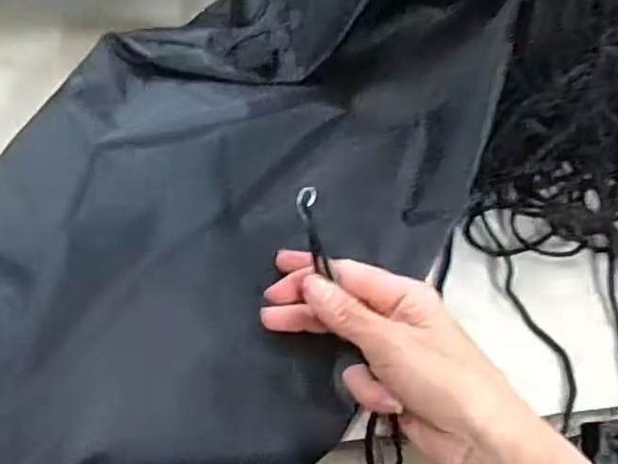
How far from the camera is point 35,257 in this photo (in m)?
0.32

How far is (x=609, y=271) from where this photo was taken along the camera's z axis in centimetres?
40.6

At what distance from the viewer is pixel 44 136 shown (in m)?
0.35

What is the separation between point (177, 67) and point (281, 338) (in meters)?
0.21

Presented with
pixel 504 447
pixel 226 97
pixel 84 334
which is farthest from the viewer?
pixel 226 97

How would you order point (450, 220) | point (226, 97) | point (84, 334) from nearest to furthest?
point (84, 334) → point (450, 220) → point (226, 97)

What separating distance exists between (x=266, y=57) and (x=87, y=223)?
179mm

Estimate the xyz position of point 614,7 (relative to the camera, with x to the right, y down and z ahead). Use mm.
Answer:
(190, -141, 444)

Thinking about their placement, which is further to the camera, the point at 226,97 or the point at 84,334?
the point at 226,97

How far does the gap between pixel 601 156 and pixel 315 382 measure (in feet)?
0.79

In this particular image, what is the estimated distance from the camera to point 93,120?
14.14 inches

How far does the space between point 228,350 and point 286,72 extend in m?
0.20

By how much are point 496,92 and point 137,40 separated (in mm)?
236

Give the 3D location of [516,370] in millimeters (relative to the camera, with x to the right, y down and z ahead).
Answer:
(121, 86, 377)

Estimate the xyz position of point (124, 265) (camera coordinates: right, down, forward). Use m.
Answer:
(-0.111, 0.020, 0.333)

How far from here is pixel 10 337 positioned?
0.30 meters

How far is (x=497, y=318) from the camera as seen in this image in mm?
388

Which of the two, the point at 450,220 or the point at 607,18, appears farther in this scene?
the point at 607,18

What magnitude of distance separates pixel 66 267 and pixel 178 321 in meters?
0.07

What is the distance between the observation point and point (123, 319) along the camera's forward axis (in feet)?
1.06

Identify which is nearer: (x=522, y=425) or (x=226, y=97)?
(x=522, y=425)

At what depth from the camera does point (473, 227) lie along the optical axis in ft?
1.35

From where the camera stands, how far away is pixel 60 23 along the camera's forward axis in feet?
1.43
